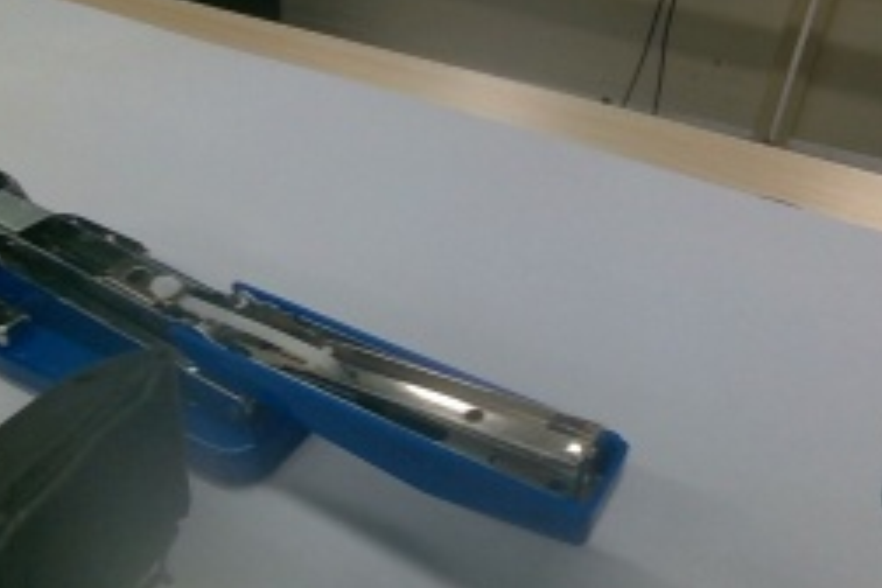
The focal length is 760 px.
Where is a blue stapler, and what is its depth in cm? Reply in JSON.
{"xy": [54, 299], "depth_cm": 21.2}
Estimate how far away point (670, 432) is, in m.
0.212
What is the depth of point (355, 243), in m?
0.279
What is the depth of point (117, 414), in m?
0.076
